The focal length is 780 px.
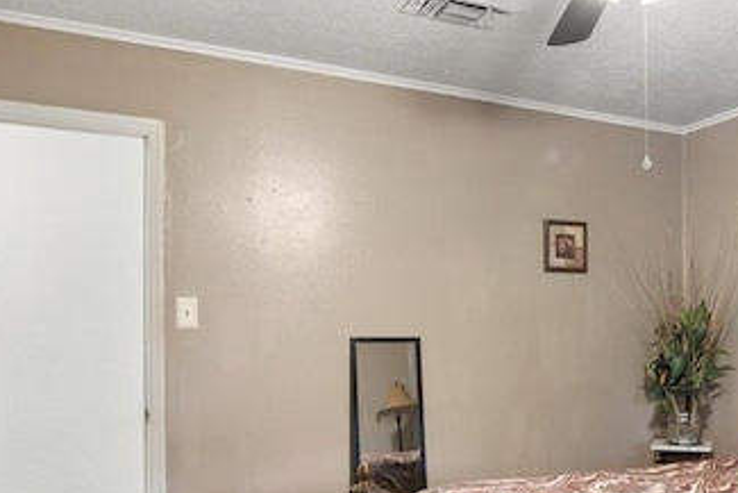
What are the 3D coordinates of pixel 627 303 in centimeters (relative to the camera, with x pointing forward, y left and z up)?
(415, -142, -31)

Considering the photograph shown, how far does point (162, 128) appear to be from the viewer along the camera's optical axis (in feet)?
11.3

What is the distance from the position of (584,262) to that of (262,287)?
1.70 meters

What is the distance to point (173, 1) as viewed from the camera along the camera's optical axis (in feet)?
10.1

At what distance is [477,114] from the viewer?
13.0 feet

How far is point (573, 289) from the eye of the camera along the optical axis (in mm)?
4041

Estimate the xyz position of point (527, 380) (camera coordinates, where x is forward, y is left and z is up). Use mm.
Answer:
(3891, -811, -684)

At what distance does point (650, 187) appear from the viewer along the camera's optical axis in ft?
14.1

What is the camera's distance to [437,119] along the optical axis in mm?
3874

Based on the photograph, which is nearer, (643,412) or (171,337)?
(171,337)

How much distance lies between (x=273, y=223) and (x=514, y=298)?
124 centimetres

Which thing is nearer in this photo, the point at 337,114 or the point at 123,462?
the point at 337,114

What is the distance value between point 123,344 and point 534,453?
7.54 feet

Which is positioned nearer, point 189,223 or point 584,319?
point 189,223

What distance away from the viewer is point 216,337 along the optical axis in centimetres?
340

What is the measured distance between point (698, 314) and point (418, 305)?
150 cm

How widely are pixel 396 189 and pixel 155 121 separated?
3.46ft

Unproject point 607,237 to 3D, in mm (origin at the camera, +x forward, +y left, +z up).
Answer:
(4144, -1295, 53)

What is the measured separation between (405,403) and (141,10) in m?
1.92

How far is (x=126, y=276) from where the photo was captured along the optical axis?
4549mm

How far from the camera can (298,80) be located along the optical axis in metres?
3.66
